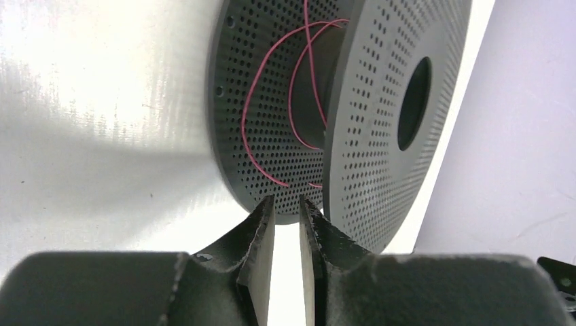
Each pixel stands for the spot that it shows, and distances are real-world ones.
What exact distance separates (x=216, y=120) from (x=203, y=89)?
1.5cm

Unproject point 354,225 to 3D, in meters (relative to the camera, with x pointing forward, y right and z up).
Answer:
(0.137, 0.030, -0.025)

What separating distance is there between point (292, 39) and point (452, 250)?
0.780m

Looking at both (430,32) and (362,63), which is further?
(430,32)

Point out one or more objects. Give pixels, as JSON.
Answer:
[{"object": "hair-thin reddish-brown wire", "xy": [244, 129]}]

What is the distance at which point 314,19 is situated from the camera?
0.164m

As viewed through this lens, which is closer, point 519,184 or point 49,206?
point 49,206

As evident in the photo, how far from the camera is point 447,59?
191 millimetres

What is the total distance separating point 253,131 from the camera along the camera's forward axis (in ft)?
0.512

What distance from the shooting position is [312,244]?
85 mm

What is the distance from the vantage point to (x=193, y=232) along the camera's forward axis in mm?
149

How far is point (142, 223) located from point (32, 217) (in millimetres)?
38

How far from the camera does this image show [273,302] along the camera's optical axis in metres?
0.238

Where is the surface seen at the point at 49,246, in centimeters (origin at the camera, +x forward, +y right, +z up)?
(10.0, -8.2, -2.5)

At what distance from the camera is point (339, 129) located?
0.100 meters

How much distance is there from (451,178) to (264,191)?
70.2 cm

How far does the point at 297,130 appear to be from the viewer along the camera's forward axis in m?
0.178
